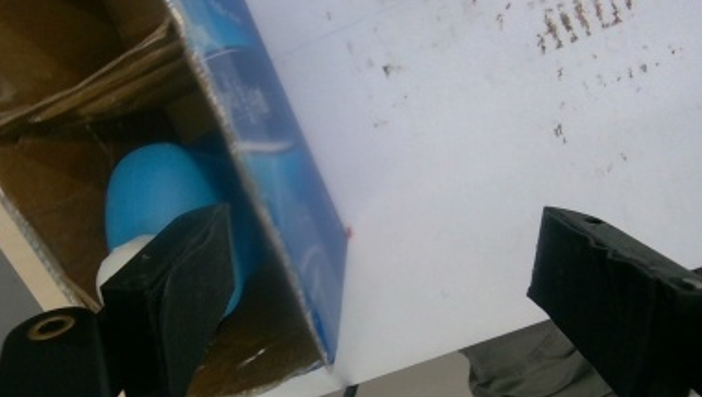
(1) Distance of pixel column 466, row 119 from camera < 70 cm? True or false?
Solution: True
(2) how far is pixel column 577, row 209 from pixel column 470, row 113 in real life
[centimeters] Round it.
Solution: 12 cm
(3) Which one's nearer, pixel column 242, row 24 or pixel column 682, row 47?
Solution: Pixel column 242, row 24
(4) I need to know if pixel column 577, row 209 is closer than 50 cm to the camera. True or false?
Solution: True
